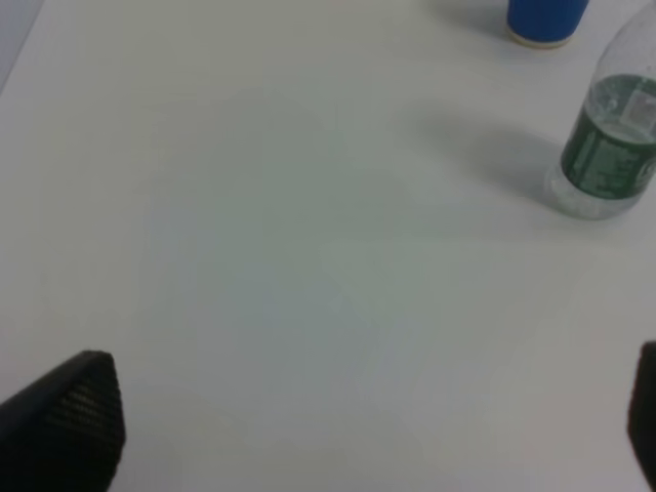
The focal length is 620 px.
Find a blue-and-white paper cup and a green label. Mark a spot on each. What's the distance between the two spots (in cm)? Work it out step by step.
Blue-and-white paper cup: at (545, 21), depth ≈ 49.9 cm
Green label: at (610, 144), depth ≈ 34.5 cm
Difference across the image ≈ 12.5 cm
Depth difference = 49.9 - 34.5 = 15.4 cm
Straight-line distance = sqrt(difference across the image^2 + depth difference^2) = sqrt(12.5^2 + 15.4^2) = 19.8 cm
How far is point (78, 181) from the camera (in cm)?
43.6
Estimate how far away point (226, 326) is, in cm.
36.1
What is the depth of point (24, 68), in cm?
51.9
